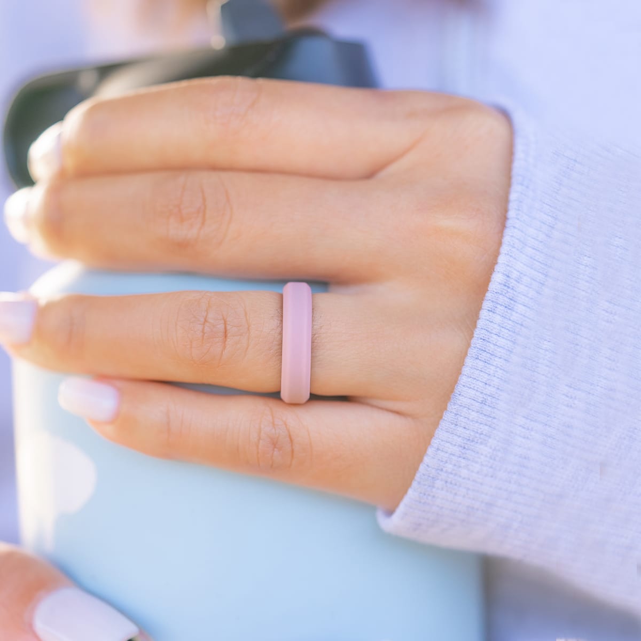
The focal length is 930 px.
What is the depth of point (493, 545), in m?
0.17
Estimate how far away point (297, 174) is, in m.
0.18
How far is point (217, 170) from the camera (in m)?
0.18
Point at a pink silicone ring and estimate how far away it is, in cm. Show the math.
Position in the image: (296, 343)
Opposite edges: (295, 403), (297, 282)
Span in pixels = √((297 − 295)² + (403 − 282)²) = 121 px
Real span ≈ 2.1 cm
Distance = focal length × real span ÷ span in pixels = 930 × 2.1 ÷ 121 = 16.1 cm
